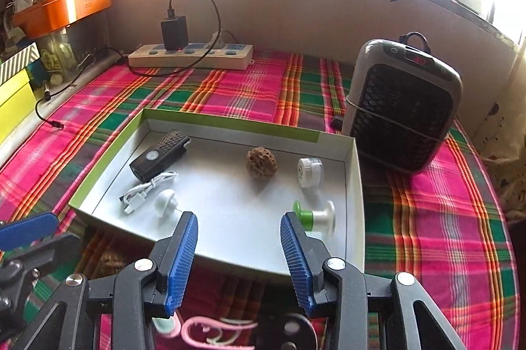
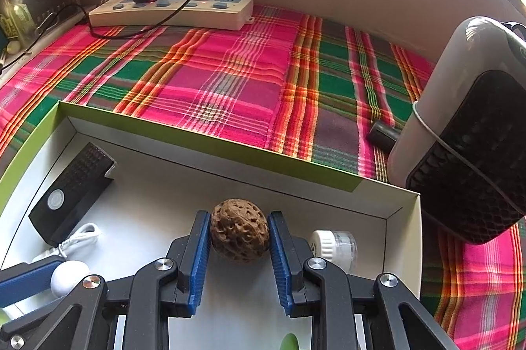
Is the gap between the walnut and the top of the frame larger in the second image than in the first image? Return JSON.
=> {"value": "yes"}
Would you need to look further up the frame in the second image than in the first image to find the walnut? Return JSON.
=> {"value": "no"}
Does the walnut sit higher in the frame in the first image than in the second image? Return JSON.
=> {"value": "yes"}
